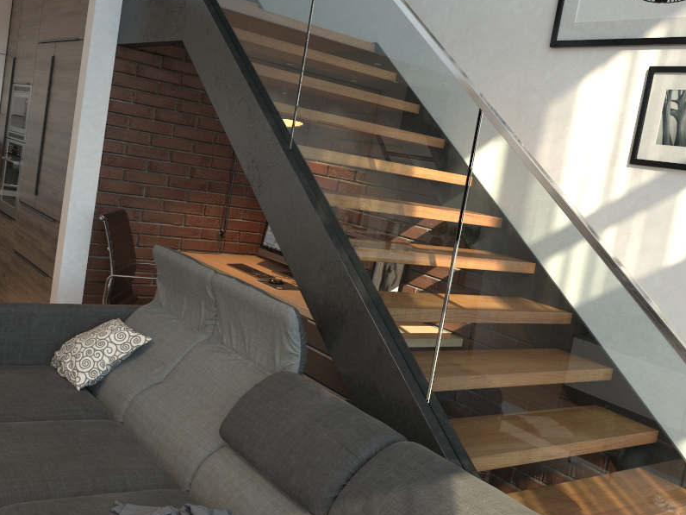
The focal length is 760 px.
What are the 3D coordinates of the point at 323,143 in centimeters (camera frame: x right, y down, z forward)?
(-7, -44, 298)

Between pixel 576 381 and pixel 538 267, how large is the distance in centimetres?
33

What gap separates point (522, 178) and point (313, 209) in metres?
0.98

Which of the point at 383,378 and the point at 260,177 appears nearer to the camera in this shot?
the point at 383,378

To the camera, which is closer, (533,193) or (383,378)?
(533,193)

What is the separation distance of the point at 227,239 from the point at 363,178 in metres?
2.85

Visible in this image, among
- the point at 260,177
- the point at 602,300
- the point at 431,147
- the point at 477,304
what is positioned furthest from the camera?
the point at 260,177

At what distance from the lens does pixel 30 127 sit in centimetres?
560

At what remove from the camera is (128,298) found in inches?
193

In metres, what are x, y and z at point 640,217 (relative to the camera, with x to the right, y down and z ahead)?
(1.24, -0.16, 3.13)

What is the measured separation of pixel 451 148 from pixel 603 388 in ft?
2.93

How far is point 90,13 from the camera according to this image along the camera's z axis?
4700 mm

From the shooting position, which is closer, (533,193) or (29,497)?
(533,193)

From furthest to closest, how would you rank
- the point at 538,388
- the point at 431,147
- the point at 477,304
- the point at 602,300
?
the point at 431,147, the point at 477,304, the point at 538,388, the point at 602,300

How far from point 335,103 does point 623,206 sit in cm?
130

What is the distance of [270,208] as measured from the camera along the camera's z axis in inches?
125

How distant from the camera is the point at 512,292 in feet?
7.13

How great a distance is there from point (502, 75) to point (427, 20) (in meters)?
0.71

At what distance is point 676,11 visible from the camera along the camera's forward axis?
3036 millimetres

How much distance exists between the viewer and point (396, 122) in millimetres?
2634

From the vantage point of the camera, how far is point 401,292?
256 centimetres

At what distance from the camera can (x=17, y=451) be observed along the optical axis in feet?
8.35

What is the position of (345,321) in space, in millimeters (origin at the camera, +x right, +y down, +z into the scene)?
(8, 226, 2721)
